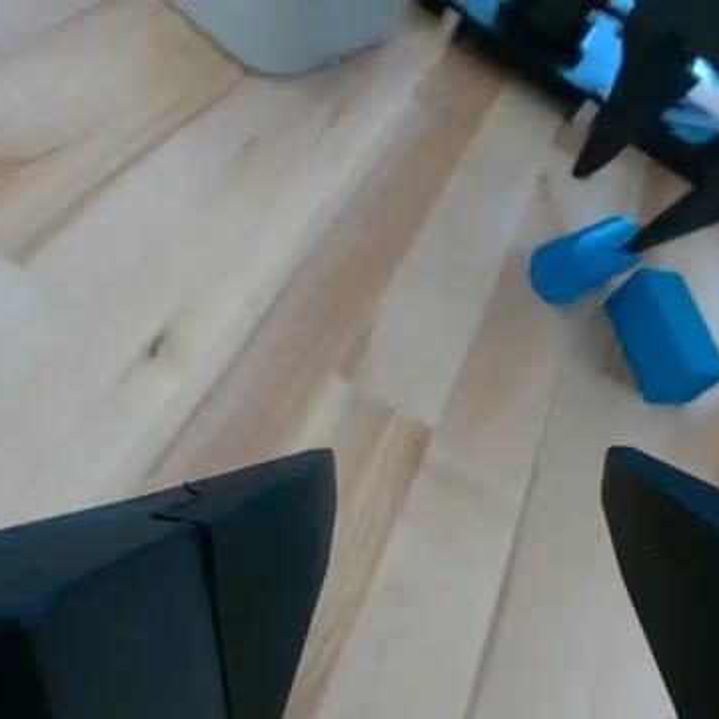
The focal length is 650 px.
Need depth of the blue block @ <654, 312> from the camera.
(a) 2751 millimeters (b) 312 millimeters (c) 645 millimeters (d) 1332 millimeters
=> (b)
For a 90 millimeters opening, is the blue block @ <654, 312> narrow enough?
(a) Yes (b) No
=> (a)
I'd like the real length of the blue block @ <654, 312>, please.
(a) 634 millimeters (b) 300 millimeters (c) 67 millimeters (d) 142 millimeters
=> (c)
